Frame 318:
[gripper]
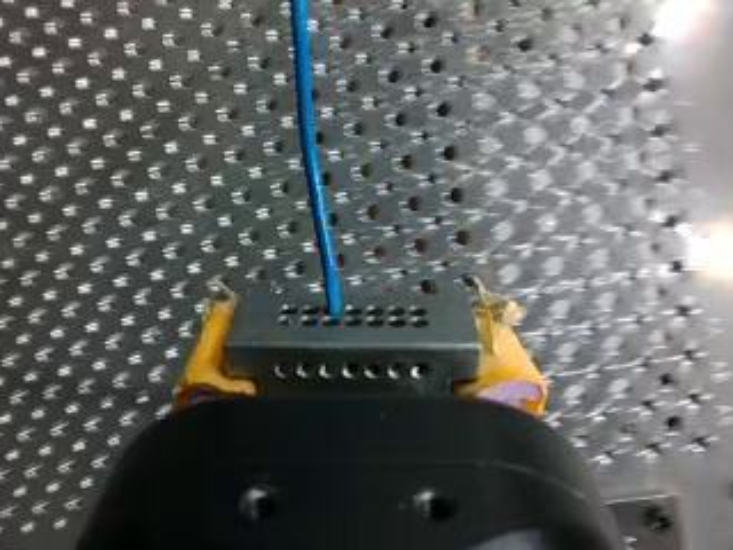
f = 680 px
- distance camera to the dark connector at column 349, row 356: 115 mm
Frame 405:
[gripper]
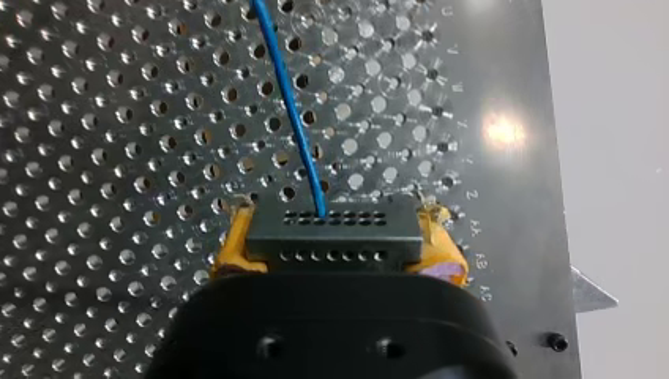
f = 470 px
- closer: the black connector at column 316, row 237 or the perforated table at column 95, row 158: The black connector
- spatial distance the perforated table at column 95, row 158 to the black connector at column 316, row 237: 207 mm
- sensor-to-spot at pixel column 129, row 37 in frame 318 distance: 336 mm
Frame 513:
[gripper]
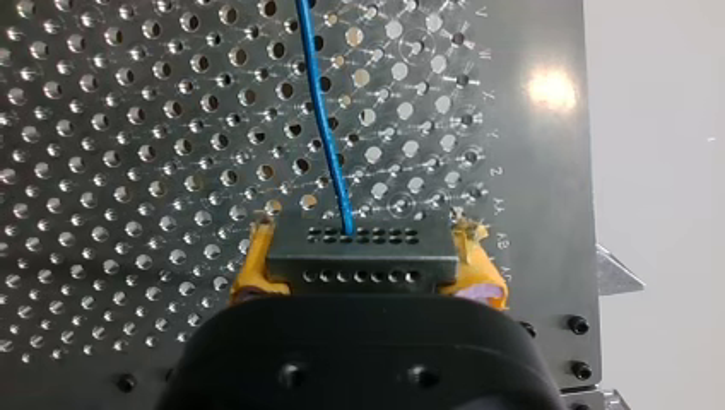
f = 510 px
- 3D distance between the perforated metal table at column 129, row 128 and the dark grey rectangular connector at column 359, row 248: 206 mm
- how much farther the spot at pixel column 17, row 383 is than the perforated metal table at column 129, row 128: 47 mm
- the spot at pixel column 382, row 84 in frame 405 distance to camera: 258 mm
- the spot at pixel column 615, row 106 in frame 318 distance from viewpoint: 307 mm
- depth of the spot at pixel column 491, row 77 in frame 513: 260 mm
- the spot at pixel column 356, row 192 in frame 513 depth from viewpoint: 279 mm
